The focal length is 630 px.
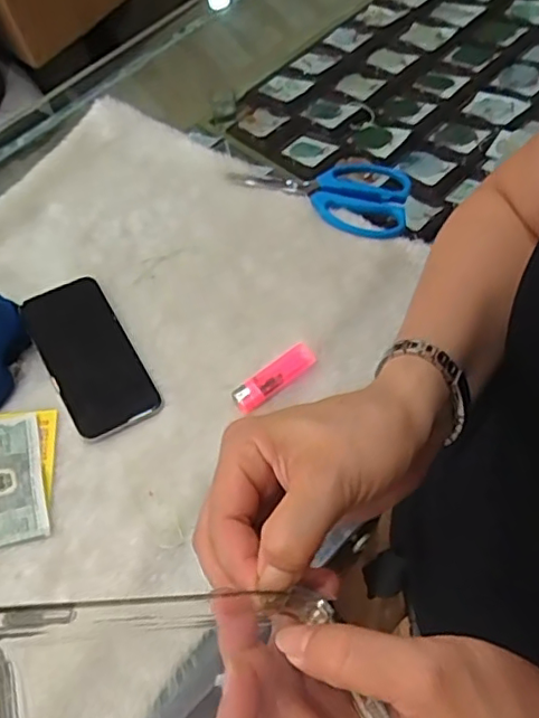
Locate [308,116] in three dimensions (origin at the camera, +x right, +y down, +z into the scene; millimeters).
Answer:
(54, -331, 910)

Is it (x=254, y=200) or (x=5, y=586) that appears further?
(x=254, y=200)

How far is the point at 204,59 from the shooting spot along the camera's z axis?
3.245 feet

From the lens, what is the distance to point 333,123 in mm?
893

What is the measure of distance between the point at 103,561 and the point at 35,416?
0.474 ft

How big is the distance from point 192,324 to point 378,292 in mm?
179

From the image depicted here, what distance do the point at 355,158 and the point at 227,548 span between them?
0.696 metres

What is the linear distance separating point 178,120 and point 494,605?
89.0cm

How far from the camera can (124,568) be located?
0.486 meters

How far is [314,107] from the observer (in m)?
0.915

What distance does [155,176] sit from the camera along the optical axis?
69.1cm

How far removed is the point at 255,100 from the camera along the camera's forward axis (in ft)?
3.090

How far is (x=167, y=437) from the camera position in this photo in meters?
0.532

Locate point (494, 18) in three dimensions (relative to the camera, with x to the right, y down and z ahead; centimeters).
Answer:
(33.4, -49.9, 98.0)

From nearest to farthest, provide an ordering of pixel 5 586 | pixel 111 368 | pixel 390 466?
pixel 390 466
pixel 5 586
pixel 111 368

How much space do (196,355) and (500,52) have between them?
697 millimetres

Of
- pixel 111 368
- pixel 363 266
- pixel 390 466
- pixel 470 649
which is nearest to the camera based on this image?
pixel 470 649

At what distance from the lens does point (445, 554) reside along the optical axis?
371mm

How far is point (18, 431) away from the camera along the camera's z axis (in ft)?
1.778

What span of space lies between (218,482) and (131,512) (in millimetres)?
265

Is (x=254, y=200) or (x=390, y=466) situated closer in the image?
(x=390, y=466)

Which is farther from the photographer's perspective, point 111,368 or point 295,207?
point 295,207

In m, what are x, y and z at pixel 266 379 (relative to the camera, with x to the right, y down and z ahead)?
(-0.002, 0.019, 0.552)
